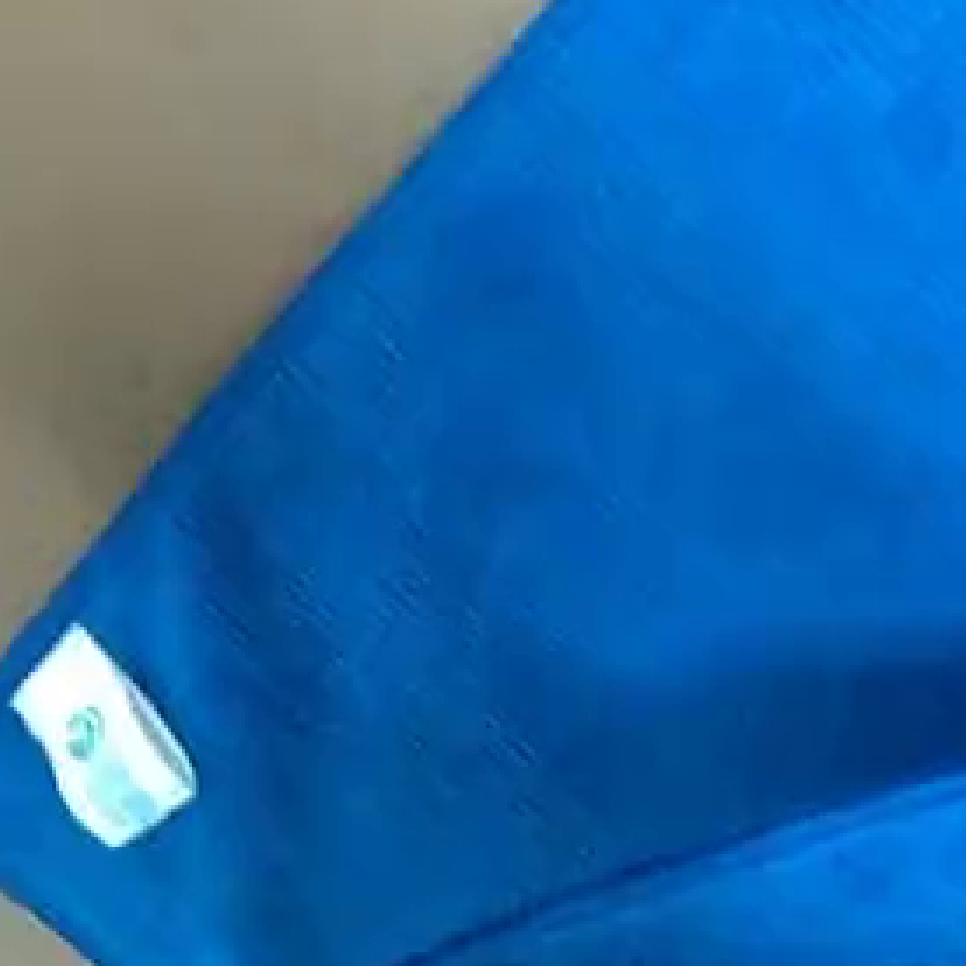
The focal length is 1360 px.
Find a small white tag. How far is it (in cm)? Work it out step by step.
Position in the image: (106, 736)
Opposite edges: (42, 661), (158, 824)
Span in the image = sqrt((158 - 42)^2 + (824 - 661)^2) = 200 px
Physical span ≈ 3.5 cm
Distance from the camera = focal length * physical span / span in the image = 1360 * 3.5 / 200 = 23.8 cm
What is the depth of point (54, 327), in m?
0.211
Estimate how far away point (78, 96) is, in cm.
19.6
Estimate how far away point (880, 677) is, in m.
0.210
